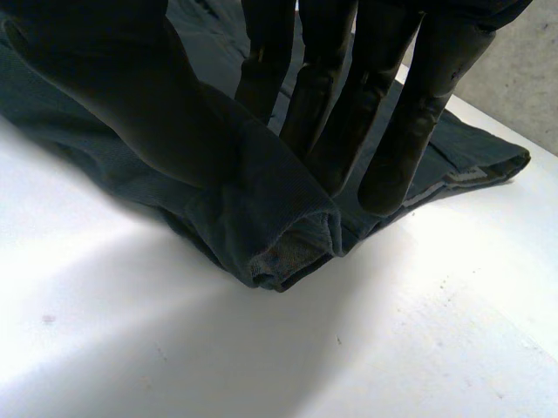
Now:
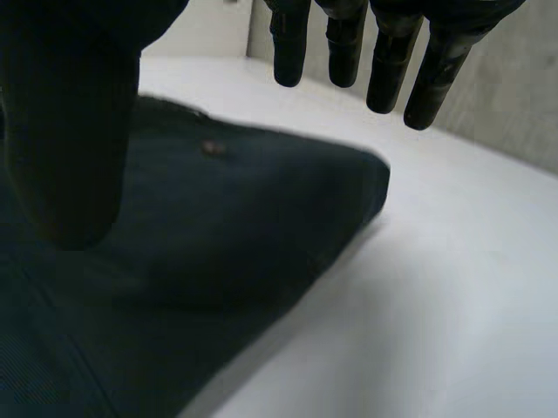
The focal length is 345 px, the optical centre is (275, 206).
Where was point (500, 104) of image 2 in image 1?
[492, 63]
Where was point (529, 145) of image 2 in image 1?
[508, 106]
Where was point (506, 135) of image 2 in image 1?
[491, 94]
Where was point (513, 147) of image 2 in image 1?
[494, 106]
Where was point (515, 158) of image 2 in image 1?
[493, 117]
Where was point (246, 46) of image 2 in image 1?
out of view
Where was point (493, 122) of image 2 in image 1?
[481, 80]
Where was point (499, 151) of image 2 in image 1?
[481, 108]
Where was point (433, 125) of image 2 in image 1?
hidden
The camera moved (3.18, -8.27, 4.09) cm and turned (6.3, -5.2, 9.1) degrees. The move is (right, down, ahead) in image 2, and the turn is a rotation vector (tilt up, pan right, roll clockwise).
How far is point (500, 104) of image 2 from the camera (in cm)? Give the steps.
Match in image 1: (492, 63)
Lens distortion: small
Without the rotation = (492, 63) rotated by (-6.3, 5.2, -9.1) degrees = (504, 64)
Parallax in y = 64 − 104 = -40 px
Pixels from centre = 64 − 206 = -142 px
Depth = (focal length × move down − pixels from centre × move ahead) ÷ parallax = (345 × (-8.27) − (-142) × 4.09) ÷ (-40) = (-2853.15 − (-580.78)) ÷ (-40) = -2272.37 ÷ (-40) = 56.8 cm
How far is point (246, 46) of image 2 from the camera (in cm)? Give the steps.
Match in image 1: out of view, so can't triangulate
Depth by eye ≈ 92.1 cm
